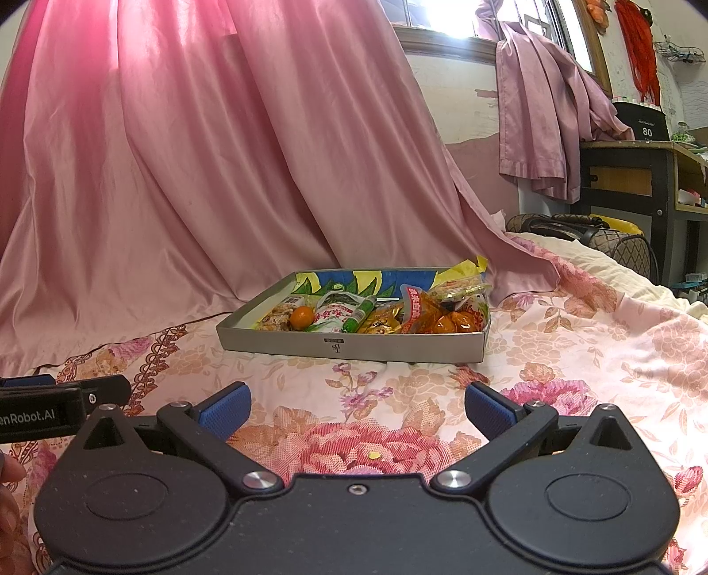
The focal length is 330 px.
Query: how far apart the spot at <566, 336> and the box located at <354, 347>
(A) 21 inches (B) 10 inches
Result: B
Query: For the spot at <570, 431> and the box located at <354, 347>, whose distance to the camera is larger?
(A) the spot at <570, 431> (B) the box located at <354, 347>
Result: B
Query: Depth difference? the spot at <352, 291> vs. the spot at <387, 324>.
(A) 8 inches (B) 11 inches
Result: A
